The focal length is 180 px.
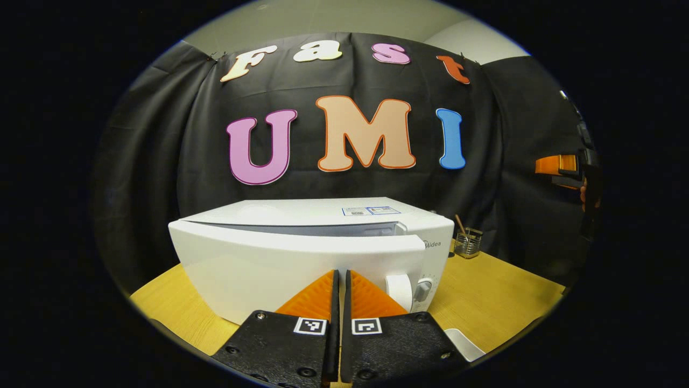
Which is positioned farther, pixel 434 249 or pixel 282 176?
pixel 282 176

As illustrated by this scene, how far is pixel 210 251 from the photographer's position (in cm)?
13.0

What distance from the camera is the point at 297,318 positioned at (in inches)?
2.49

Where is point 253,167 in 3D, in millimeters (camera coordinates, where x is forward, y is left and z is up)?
(525, 313, 117)

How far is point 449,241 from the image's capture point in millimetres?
175

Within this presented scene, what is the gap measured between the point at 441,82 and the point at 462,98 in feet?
0.43

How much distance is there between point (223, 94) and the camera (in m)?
0.48

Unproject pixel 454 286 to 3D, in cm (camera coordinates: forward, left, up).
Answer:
(32.1, -28.3, -26.1)

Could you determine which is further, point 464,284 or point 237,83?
point 237,83

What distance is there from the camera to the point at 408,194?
1.876ft

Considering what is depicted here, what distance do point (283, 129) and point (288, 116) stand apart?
5.8cm

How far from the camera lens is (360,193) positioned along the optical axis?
1.819 ft

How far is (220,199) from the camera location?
536mm

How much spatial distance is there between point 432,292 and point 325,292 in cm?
18.4

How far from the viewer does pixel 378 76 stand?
19.61 inches

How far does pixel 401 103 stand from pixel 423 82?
20.5 cm

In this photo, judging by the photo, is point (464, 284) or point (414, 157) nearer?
point (464, 284)

